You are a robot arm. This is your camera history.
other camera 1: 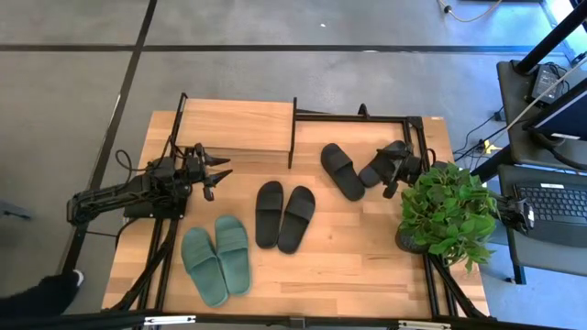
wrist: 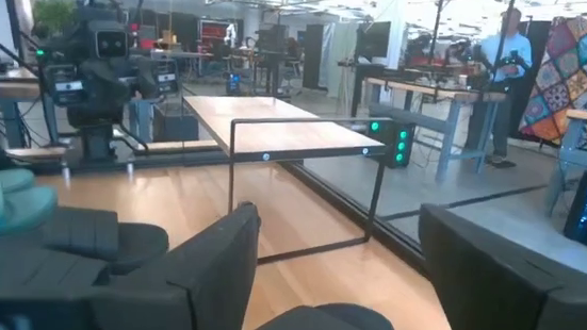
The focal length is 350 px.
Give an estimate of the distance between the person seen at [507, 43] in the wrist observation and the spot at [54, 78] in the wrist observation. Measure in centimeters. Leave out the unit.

379

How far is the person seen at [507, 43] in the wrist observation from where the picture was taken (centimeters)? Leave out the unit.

324

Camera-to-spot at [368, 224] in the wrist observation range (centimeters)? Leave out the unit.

51

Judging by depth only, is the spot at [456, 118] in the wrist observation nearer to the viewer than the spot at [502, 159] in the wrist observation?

Yes

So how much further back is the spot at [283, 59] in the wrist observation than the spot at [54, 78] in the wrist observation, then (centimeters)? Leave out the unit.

337

